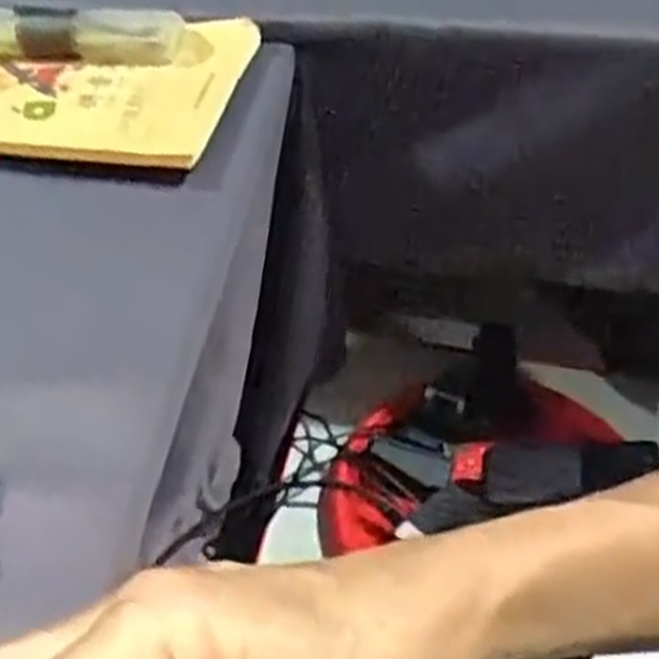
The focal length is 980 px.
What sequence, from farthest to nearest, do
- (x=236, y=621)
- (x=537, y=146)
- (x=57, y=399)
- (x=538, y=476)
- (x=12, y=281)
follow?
1. (x=538, y=476)
2. (x=537, y=146)
3. (x=12, y=281)
4. (x=57, y=399)
5. (x=236, y=621)

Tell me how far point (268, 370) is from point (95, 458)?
1.389 feet

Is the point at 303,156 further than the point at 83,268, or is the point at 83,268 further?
the point at 303,156

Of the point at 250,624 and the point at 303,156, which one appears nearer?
the point at 250,624

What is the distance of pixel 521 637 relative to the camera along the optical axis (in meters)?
0.265

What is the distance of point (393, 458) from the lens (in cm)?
80.7

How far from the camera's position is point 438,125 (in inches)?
25.36

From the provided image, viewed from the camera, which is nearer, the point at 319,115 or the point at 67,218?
the point at 67,218

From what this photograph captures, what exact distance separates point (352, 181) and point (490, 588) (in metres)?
0.485

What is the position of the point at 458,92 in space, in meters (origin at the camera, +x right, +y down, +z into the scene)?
(0.082, -0.150, 0.616)

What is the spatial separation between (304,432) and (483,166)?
1.009ft

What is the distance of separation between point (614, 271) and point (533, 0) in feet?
1.188

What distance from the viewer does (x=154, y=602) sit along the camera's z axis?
222mm

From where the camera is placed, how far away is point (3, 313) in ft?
1.500

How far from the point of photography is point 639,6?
3.127ft

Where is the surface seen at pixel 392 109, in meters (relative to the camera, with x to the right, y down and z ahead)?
(0.041, -0.145, 0.642)

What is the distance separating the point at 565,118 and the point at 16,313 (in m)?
0.363

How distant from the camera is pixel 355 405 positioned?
1.009 m

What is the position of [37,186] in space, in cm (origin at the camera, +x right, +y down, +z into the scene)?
(-15.7, -7.7, 51.5)

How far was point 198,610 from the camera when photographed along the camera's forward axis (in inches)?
8.76

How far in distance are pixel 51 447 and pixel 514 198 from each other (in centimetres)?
39.8

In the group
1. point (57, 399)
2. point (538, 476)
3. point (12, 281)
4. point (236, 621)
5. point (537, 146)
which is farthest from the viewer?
point (538, 476)

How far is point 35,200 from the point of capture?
511 millimetres
